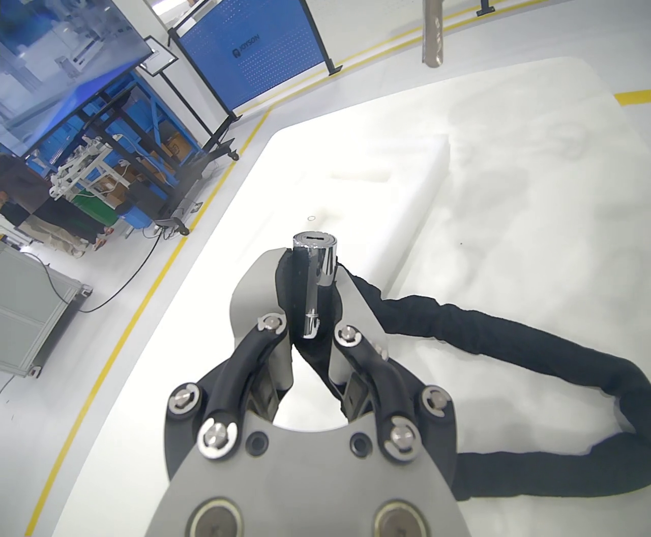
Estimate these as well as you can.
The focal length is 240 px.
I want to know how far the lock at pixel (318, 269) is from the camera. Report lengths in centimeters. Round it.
Approximately 11 cm.

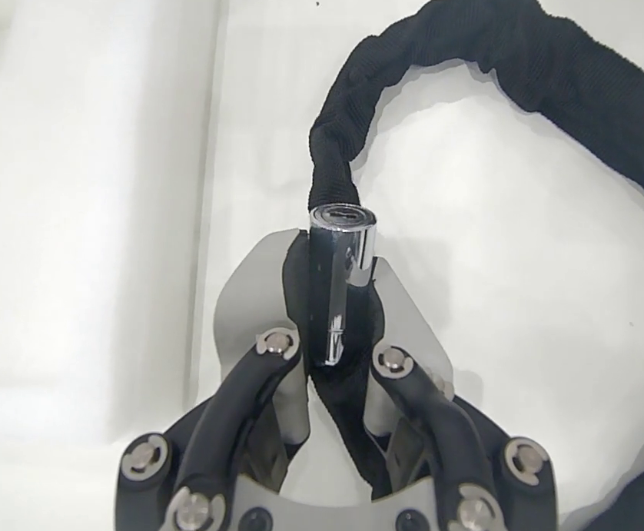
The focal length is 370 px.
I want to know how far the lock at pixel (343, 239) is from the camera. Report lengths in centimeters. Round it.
Approximately 10 cm.

